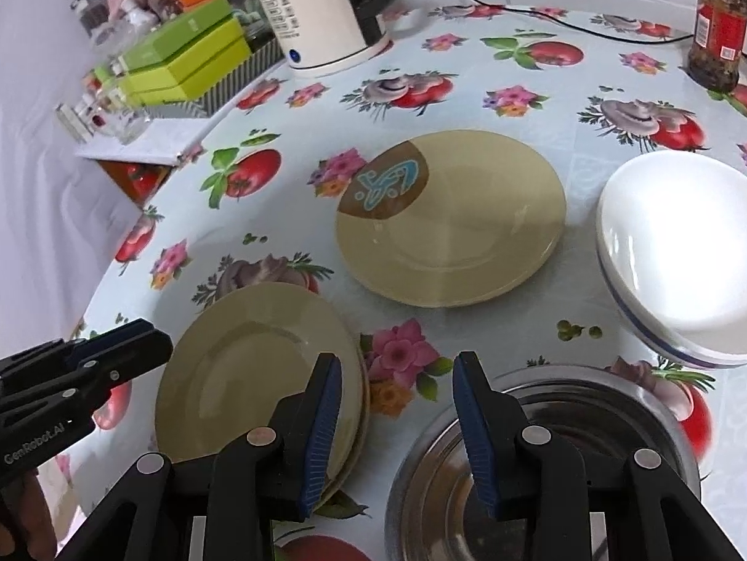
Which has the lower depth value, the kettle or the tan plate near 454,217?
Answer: The tan plate
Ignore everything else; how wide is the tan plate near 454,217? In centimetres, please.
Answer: Roughly 14.7 centimetres
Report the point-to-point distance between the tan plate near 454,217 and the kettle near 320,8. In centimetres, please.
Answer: Roughly 32.2 centimetres
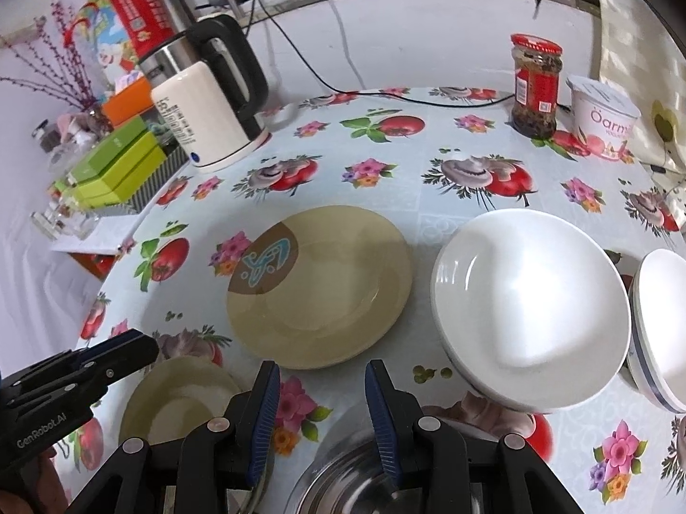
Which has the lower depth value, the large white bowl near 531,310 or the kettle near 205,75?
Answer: The large white bowl
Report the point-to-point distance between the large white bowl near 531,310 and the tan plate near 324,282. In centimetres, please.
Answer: Roughly 15.8 centimetres
